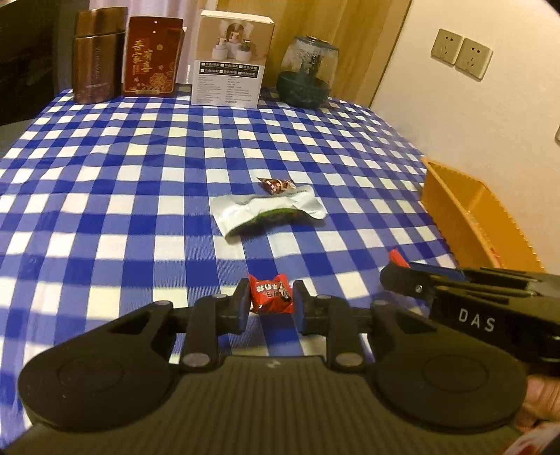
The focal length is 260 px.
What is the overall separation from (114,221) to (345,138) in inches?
17.28

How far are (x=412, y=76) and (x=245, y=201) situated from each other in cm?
63.0

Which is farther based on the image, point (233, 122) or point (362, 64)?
point (362, 64)

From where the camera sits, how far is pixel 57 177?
23.5 centimetres

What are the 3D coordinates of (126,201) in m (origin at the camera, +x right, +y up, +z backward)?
(-0.154, 0.021, -0.244)

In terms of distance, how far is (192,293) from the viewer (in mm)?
196

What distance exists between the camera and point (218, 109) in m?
0.450

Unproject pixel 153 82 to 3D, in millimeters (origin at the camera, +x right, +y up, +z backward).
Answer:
(-233, 272, -423)

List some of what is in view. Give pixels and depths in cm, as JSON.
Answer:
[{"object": "red candy", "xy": [270, 293], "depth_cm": 14.1}]

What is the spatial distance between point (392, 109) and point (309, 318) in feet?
2.435

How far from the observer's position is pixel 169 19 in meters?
0.338

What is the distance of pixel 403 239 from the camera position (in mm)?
306

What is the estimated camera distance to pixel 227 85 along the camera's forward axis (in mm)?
444

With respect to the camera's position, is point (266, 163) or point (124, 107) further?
point (124, 107)

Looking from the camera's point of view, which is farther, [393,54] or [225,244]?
[393,54]

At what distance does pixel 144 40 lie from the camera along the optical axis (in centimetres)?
35.4

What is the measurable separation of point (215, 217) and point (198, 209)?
0.022 m

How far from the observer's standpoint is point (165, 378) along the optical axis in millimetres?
50
